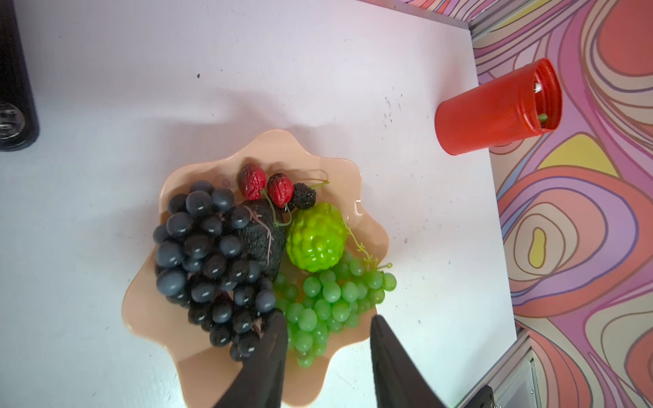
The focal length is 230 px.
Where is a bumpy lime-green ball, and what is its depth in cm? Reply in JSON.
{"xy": [316, 237], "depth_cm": 22.6}
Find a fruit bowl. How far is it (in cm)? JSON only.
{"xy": [155, 319], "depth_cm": 17.9}
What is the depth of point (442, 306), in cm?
43.4
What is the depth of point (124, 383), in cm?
21.1
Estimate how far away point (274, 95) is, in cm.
29.3
